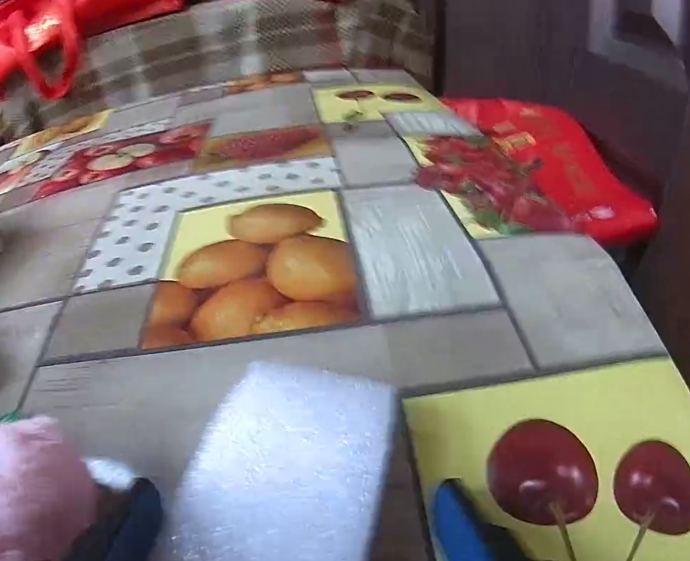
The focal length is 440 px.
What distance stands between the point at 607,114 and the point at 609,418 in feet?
1.78

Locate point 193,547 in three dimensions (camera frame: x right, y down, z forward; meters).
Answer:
(-0.037, 0.065, 0.089)

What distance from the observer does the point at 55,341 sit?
177mm

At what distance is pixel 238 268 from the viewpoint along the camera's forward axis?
21.1cm

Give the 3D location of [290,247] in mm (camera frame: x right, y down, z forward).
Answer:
(-27, -17, 220)

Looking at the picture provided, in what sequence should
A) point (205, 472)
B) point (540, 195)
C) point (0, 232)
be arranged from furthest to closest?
point (0, 232), point (540, 195), point (205, 472)

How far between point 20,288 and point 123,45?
55.6 centimetres

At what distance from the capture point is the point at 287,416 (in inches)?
4.80

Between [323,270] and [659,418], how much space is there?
15.9 cm

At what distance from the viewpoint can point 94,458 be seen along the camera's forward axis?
5.05 inches

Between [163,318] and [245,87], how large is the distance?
41.6 cm

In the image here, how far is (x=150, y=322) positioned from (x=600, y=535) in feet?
0.64

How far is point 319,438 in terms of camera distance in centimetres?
11.6

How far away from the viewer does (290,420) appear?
121mm

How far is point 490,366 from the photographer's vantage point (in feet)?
0.51

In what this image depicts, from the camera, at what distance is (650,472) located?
114 mm

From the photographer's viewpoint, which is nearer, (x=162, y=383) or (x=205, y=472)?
(x=205, y=472)

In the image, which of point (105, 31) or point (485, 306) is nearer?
point (485, 306)

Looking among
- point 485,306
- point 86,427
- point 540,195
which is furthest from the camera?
point 540,195

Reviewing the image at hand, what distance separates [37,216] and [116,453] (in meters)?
0.26

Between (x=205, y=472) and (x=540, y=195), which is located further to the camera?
(x=540, y=195)

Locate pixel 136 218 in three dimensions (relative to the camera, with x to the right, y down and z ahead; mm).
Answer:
(-134, -45, 262)

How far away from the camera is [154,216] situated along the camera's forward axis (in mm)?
261
